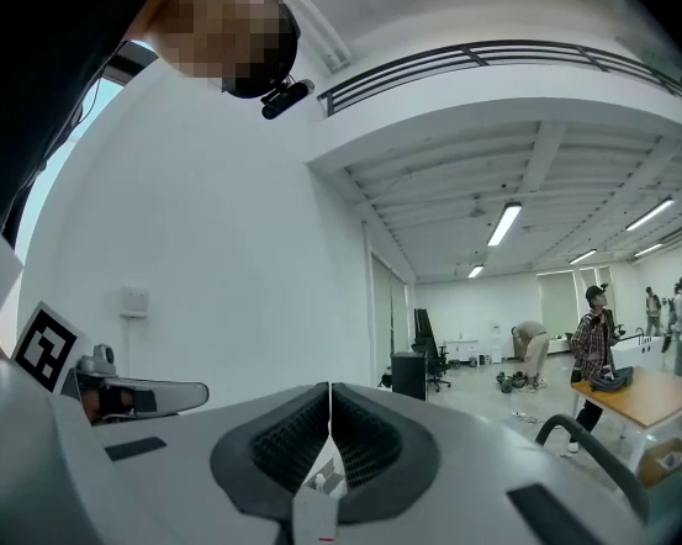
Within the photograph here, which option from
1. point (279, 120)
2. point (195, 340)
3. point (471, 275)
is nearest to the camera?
point (195, 340)

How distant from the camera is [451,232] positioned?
2948mm

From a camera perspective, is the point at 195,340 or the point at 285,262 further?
the point at 285,262

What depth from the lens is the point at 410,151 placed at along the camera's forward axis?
1.513m

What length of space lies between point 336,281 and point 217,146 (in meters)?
1.162

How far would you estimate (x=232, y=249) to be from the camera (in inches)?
28.50

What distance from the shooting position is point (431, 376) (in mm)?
3496

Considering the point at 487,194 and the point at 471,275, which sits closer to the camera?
the point at 487,194

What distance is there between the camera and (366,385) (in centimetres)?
173.9

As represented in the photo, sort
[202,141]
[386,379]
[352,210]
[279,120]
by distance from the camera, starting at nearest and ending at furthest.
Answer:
[202,141], [279,120], [352,210], [386,379]

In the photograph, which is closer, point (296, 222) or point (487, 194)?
point (296, 222)

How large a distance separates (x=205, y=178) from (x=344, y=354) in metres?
1.463

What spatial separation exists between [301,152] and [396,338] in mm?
3875

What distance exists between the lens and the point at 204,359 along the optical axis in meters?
0.529

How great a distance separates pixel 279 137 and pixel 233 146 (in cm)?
44.3

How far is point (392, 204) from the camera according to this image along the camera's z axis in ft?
7.555

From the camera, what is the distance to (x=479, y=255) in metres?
3.838

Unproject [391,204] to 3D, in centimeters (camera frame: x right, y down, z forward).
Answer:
(64.6, -87.9, 230.2)

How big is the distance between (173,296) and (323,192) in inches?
52.92

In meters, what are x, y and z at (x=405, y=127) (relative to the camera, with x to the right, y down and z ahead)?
(0.427, -0.965, 1.054)

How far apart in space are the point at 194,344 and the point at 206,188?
624 mm

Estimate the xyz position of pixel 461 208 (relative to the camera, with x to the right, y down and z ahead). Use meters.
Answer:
(1.659, -0.897, 2.291)

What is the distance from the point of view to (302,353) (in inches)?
39.25
